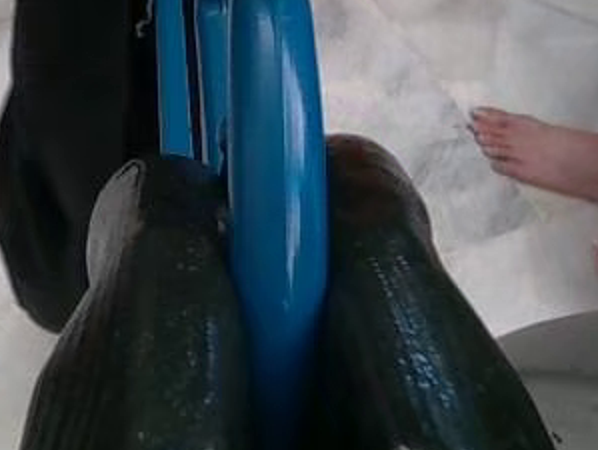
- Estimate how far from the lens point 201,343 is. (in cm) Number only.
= 6.1
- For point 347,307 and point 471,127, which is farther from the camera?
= point 471,127
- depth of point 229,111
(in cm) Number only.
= 7.5
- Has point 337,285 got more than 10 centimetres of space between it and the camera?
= no
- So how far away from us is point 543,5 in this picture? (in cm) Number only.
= 120.2
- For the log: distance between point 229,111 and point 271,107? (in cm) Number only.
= 0.5
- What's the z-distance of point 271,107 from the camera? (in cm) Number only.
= 7.2
